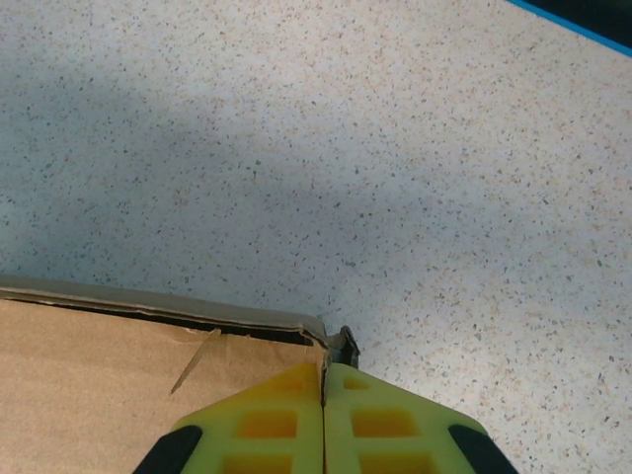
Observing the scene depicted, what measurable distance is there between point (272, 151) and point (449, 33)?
19.1 cm

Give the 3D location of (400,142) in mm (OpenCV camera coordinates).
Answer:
(66, -79, 309)

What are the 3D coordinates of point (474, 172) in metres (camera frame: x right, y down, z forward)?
(0.123, -0.054, 0.301)

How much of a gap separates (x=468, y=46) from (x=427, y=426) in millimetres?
354

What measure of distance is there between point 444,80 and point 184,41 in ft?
0.756

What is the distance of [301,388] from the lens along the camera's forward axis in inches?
3.05

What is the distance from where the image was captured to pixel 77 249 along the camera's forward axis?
291mm

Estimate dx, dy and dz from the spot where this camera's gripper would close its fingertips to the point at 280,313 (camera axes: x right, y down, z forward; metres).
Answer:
(-0.027, 0.016, 0.177)

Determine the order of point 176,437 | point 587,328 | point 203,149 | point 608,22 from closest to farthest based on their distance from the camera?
point 176,437, point 587,328, point 203,149, point 608,22

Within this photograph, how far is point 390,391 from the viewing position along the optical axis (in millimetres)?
75

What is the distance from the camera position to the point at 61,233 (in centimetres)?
29.5

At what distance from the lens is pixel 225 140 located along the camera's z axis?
12.32 inches

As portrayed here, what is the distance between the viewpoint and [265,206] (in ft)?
0.974

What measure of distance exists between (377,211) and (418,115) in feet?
0.301

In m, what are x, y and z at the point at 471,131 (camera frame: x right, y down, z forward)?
(0.124, -0.088, 0.310)

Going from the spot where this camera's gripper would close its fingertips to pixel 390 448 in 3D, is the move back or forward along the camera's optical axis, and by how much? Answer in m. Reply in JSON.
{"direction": "back", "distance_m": 0.034}

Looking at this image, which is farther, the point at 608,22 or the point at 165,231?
the point at 608,22

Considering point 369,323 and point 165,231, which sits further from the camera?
point 165,231

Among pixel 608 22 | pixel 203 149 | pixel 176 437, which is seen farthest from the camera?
pixel 608 22

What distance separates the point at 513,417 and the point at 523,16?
33.3cm

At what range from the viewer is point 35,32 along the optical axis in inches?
13.69

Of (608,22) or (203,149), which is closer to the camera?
(203,149)

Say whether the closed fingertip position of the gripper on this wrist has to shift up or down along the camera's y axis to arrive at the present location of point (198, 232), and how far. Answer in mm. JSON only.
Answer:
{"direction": "up", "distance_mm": 41}

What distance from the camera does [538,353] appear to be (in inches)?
10.37

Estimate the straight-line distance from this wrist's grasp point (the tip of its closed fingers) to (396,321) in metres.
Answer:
0.188

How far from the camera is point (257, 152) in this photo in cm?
31.0

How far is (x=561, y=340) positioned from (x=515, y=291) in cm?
4.3
